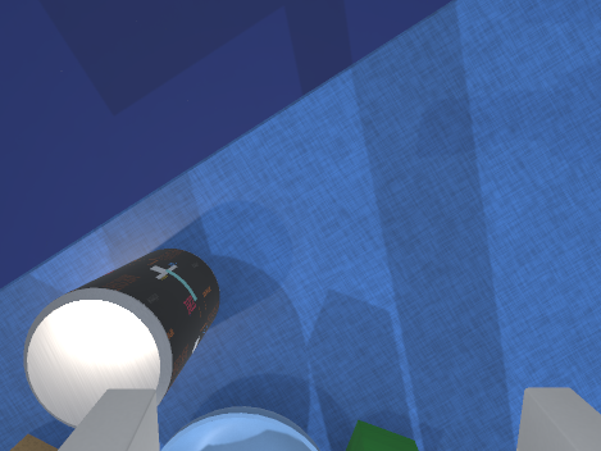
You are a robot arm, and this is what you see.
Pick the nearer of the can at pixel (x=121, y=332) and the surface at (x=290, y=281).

The can at pixel (x=121, y=332)

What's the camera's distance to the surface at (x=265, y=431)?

Around 33.1 centimeters

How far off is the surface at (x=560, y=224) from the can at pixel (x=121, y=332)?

Around 28.1 centimeters

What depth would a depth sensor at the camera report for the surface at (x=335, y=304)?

Around 32.5 centimeters

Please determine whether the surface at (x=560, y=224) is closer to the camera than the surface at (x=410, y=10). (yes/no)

Yes

